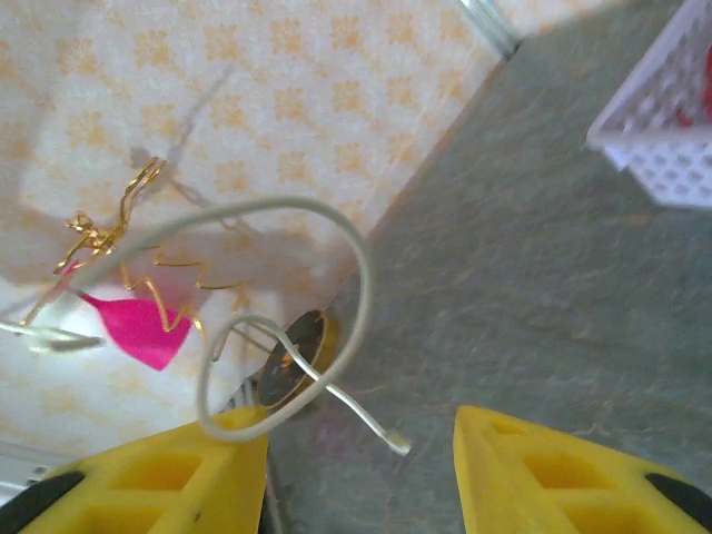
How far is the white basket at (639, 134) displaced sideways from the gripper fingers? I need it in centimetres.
right 16.4 centimeters
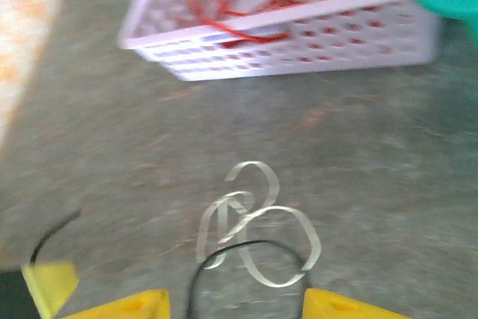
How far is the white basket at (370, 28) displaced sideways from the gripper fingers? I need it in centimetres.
right 8.3 centimeters
